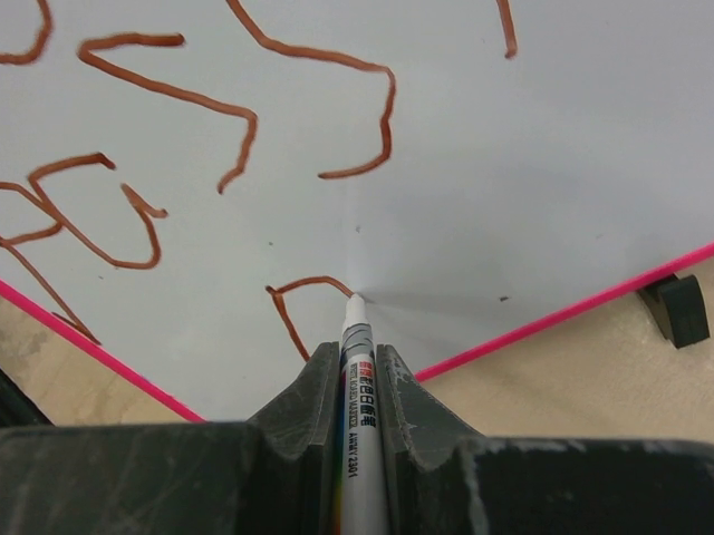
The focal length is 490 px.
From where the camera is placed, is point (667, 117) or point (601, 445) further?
point (667, 117)

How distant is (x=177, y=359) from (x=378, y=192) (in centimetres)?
12.1

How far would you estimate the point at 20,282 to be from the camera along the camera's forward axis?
0.184 m

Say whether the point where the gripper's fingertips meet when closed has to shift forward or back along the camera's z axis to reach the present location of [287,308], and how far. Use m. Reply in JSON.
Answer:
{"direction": "forward", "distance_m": 0.049}

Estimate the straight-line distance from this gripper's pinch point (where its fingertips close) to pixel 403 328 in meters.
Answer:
0.062

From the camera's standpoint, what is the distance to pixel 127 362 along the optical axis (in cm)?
21.6

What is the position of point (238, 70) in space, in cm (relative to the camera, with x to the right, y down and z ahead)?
(-3.3, -5.4, 13.5)

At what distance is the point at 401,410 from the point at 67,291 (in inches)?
6.15

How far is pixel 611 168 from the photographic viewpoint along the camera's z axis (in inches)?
6.21

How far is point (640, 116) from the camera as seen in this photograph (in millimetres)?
146

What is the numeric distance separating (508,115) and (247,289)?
11.3 cm

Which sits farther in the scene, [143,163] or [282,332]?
[282,332]

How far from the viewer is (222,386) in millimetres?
228

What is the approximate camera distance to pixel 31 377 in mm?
368

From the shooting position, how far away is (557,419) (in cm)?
22.0

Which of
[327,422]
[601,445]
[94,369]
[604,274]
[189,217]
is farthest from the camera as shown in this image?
[94,369]

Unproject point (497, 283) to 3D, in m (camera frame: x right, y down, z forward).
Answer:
(0.056, 0.006, 0.192)

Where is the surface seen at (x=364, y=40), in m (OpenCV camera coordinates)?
(0.002, -0.061, 0.130)

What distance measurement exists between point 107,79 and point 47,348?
0.304 m

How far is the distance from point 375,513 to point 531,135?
119 millimetres

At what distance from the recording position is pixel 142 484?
0.032m

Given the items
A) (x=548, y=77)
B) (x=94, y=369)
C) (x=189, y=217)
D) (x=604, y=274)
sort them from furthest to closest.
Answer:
(x=94, y=369), (x=604, y=274), (x=189, y=217), (x=548, y=77)

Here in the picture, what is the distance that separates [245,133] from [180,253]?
2.20 inches

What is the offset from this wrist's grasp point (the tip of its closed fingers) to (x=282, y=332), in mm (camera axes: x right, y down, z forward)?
(-33, -1, 58)

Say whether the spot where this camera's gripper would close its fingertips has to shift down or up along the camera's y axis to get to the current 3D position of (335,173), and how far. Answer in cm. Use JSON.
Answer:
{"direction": "up", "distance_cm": 5.9}

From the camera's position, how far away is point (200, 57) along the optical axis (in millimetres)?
132

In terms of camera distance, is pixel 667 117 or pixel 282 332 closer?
pixel 667 117
